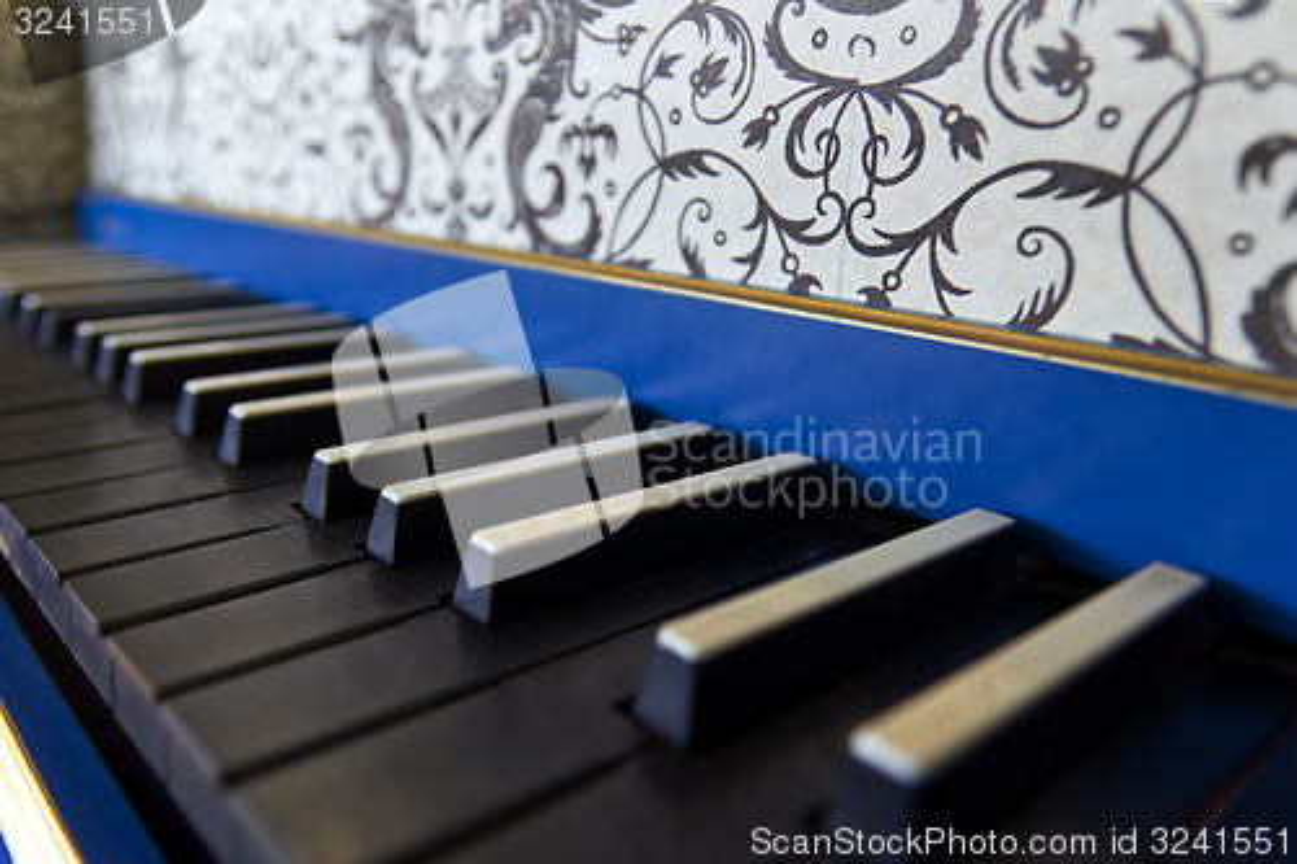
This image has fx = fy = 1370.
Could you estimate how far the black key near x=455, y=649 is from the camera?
18.3 cm from the camera.
